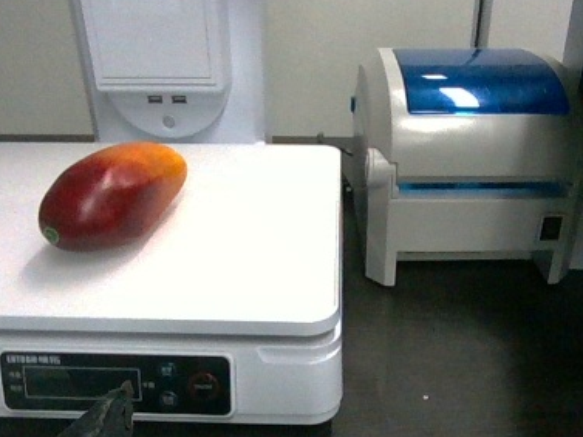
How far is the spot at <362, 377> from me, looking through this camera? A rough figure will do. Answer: ~42 centimeters
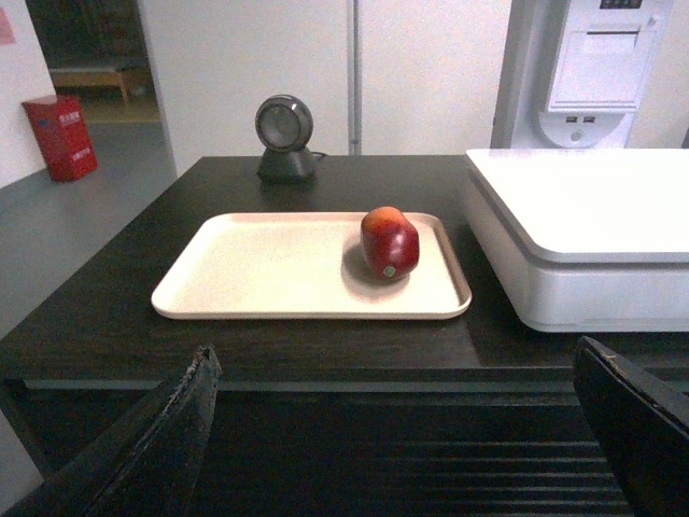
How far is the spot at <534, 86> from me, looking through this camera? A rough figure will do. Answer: ~59 centimeters
